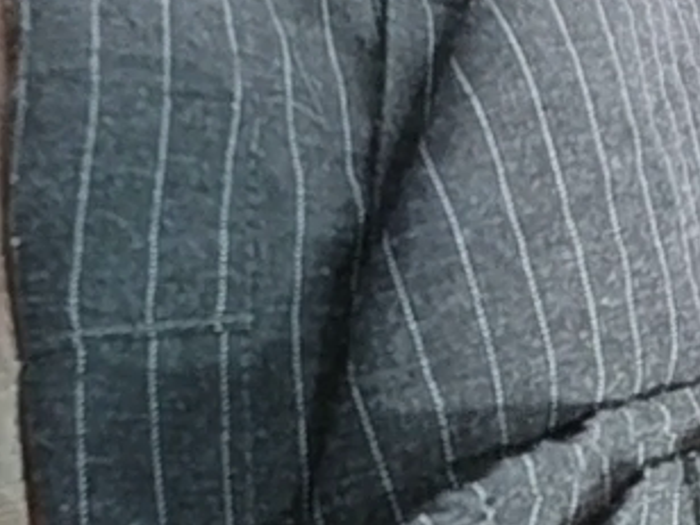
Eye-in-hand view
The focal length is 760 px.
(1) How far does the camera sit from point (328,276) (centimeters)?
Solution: Estimated at 12.5 centimeters.
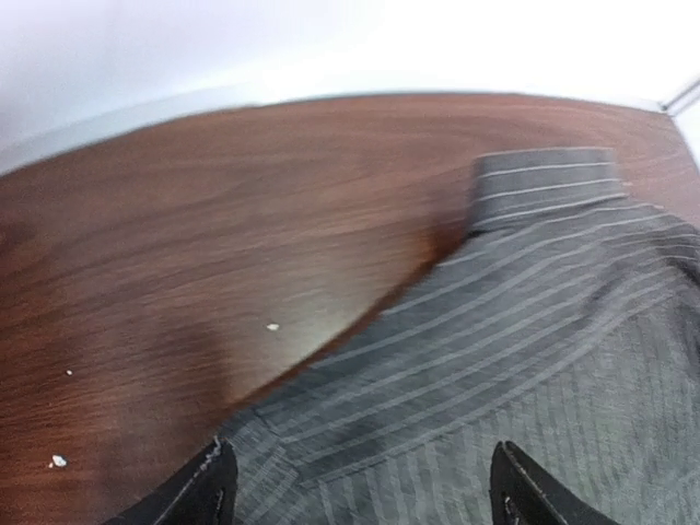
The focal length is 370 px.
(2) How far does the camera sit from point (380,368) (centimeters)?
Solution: Estimated at 18.2 centimeters.
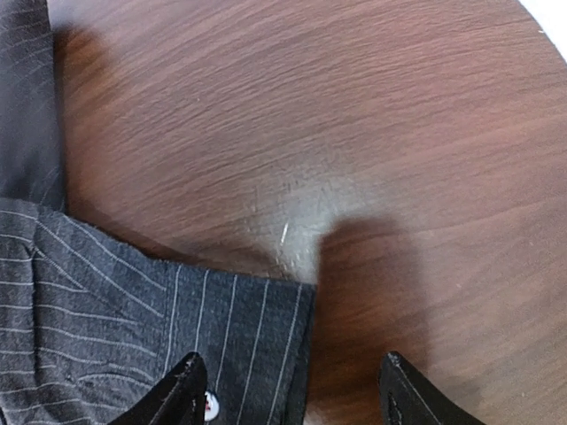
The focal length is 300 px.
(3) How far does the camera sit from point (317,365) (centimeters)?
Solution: Estimated at 9.9 centimeters.
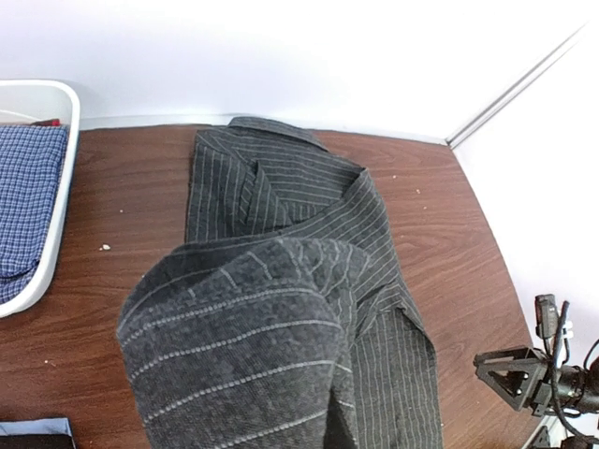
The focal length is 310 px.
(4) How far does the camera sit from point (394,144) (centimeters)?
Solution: Estimated at 60.7 centimeters.
